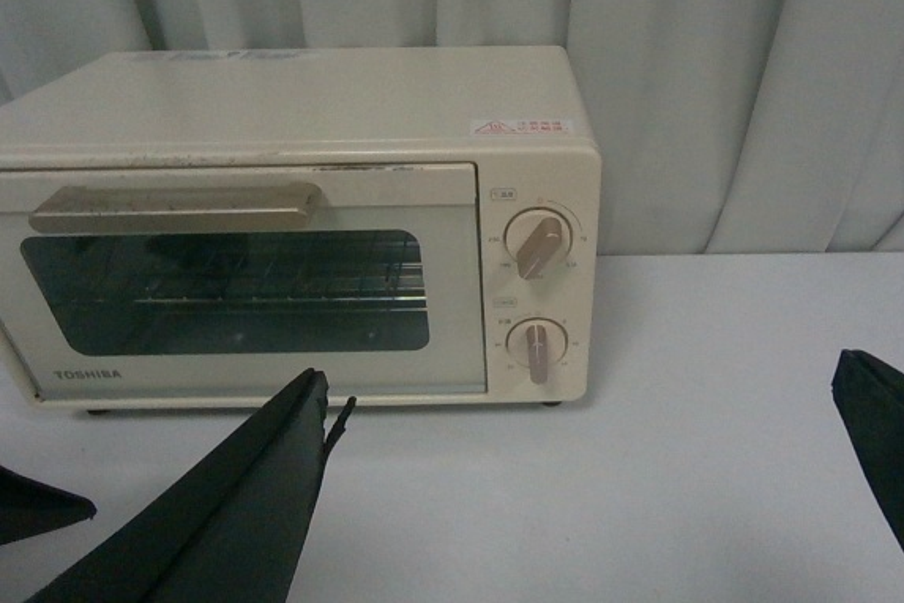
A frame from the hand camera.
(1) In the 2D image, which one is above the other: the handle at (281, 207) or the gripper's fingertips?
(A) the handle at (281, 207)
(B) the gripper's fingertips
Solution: A
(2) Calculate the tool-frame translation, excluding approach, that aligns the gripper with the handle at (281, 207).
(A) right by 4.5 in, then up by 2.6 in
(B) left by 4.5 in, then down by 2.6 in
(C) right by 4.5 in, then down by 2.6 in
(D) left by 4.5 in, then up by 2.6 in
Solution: B
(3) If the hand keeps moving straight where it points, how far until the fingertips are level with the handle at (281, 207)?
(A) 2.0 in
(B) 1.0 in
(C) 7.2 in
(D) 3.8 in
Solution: C
